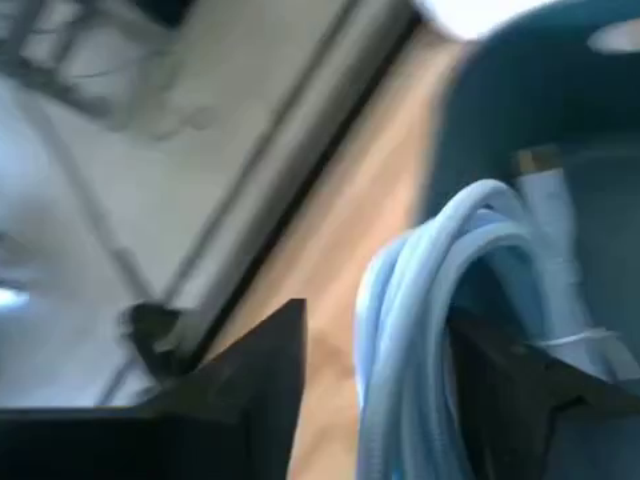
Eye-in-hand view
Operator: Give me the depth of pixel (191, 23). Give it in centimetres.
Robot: 230.8 centimetres.
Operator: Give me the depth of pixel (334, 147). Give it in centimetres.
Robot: 28.2 centimetres.
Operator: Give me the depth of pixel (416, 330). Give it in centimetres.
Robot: 9.2 centimetres.
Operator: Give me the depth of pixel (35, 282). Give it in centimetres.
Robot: 257.2 centimetres.
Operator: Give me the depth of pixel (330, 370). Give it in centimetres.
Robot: 24.6 centimetres.
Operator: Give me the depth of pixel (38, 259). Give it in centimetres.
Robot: 264.3 centimetres.
